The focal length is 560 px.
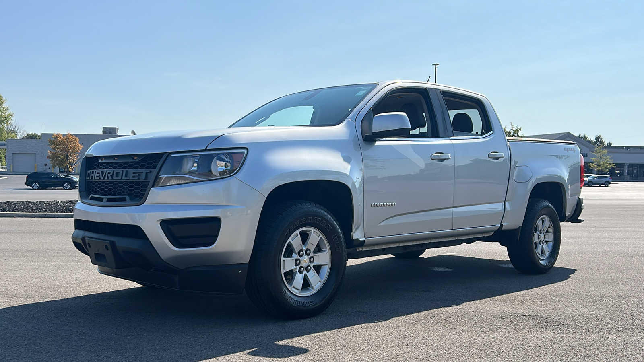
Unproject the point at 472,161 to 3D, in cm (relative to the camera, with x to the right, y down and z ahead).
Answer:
(156, -20, 582)

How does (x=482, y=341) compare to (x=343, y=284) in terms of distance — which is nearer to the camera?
(x=482, y=341)

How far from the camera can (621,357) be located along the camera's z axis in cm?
360

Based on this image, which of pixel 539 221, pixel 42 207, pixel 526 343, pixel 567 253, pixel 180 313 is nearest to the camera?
pixel 526 343

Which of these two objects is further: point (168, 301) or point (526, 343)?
point (168, 301)

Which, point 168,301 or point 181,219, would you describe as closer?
point 181,219

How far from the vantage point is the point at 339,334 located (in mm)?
4078

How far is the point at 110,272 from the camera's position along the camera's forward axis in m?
4.48

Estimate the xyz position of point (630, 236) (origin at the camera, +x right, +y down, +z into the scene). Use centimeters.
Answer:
(616, 111, 1120)

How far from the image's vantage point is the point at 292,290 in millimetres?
4352

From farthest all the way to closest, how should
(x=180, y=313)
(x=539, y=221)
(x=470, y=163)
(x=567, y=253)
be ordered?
(x=567, y=253) → (x=539, y=221) → (x=470, y=163) → (x=180, y=313)

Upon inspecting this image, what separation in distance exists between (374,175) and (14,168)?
78756 millimetres

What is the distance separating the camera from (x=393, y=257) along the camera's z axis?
8305 mm

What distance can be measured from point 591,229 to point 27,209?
14358 millimetres

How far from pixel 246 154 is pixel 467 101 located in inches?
132

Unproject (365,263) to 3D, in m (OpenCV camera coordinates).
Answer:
(0.60, 1.13, 7.70)

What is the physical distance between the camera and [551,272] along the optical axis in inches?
275

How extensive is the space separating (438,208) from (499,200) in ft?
3.57

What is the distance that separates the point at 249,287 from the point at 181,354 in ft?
2.66

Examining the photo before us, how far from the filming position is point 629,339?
4.03m

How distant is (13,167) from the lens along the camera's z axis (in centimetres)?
7275

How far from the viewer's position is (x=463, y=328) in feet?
13.9

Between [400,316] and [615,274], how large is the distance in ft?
11.8
